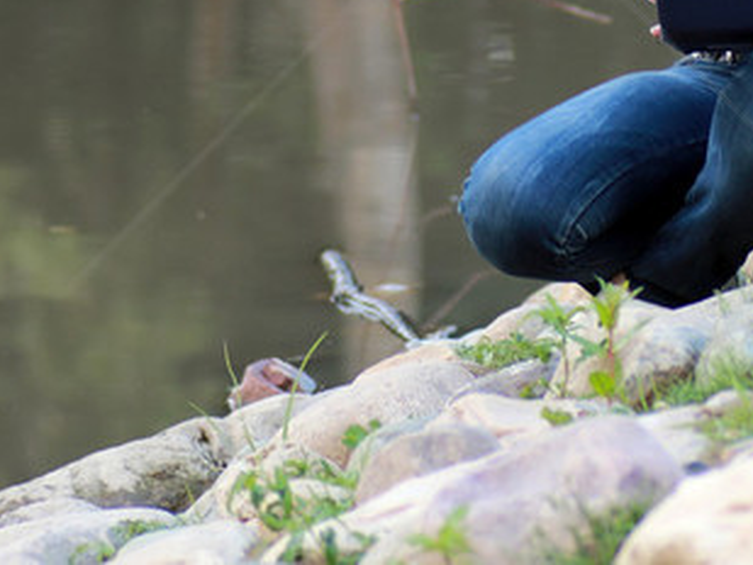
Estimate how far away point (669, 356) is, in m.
4.40
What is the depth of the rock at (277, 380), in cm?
478.4
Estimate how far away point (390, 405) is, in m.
4.56
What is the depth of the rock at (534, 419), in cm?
439.7
